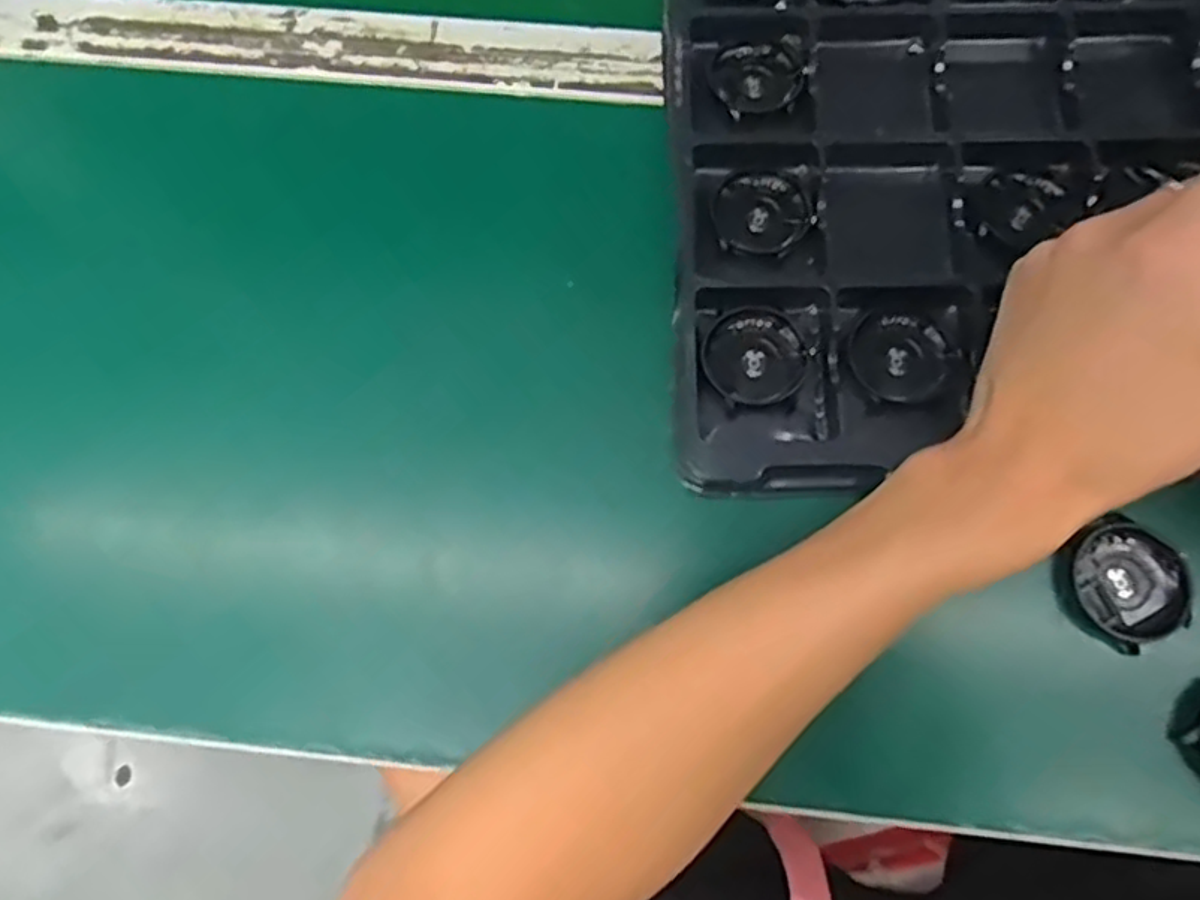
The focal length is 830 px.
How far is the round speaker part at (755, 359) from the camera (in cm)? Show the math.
Opposite edges: (700, 359), (809, 359)
Actual size ≈ 4.6 cm
Size in the image = 809 - 700 = 109 px
Depth = focal length × actual size / size in the image = 830 × 4.6 / 109 = 35.0 cm
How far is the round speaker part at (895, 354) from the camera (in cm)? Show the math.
Opposite edges: (845, 361), (959, 361)
Actual size ≈ 4.8 cm
Size in the image = 959 - 845 = 114 px
Depth = focal length × actual size / size in the image = 830 × 4.8 / 114 = 34.9 cm
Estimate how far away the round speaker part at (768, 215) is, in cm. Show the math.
Opposite edges: (710, 215), (814, 215)
Actual size ≈ 4.7 cm
Size in the image = 814 - 710 = 104 px
Depth = focal length × actual size / size in the image = 830 × 4.7 / 104 = 37.5 cm
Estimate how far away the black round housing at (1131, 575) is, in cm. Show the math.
Opposite edges: (1083, 529), (1183, 629)
Actual size ≈ 5.6 cm
Size in the image = √((1183 - 1083)² + (629 - 529)²) = 141 px
Depth = focal length × actual size / size in the image = 830 × 5.6 / 141 = 33.0 cm
